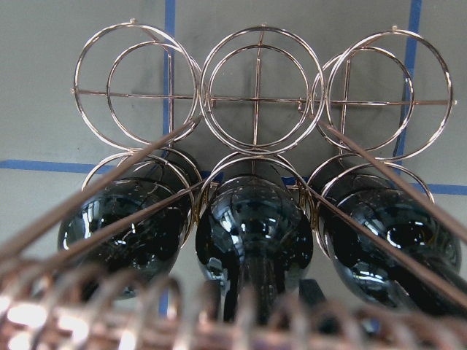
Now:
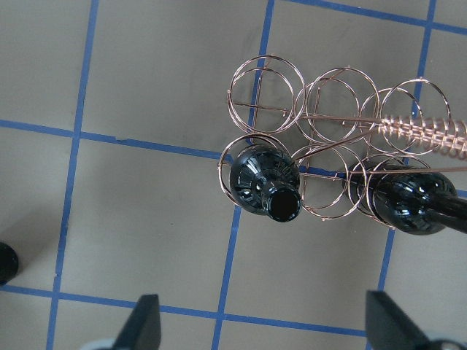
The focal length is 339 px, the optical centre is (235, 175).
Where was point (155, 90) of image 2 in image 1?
[29, 89]
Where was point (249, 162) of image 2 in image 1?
[87, 214]
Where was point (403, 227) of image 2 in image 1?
[363, 299]
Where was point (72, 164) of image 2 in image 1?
out of view
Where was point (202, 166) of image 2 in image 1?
hidden
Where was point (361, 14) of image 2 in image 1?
out of view
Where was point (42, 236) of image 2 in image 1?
out of view
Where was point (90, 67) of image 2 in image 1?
out of view
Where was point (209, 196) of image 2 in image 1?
hidden
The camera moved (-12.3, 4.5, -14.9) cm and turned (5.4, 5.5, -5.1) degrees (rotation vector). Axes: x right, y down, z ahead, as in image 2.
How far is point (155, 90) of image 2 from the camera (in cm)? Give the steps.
Match in image 1: (29, 89)
Lens distortion: small
Without the rotation = (29, 89) rotated by (-5.4, -5.5, 5.1) degrees = (-5, 98)
Shift in x = -5 - 155 = -160 px
Pixels from centre = -5 - 235 = -240 px
Depth = (focal length * move right - pixels from centre * move ahead) / shift = (339 * (-12.3) - (-240) * (-14.9)) / (-160) = (-4169.7 - 3576) / (-160) = -7745.7 / (-160) = 48.4 cm
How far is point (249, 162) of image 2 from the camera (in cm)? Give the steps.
Match in image 1: (87, 214)
Lens distortion: small
Without the rotation = (87, 214) rotated by (-5.4, -5.5, 5.1) degrees = (39, 234)
Shift in x = 39 - 249 = -210 px
Pixels from centre = 39 - 235 = -196 px
Depth = (focal length * move right - pixels from centre * move ahead) / shift = (339 * (-12.3) - (-196) * (-14.9)) / (-210) = (-4169.7 - 2920.4) / (-210) = -7090.1 / (-210) = 33.8 cm
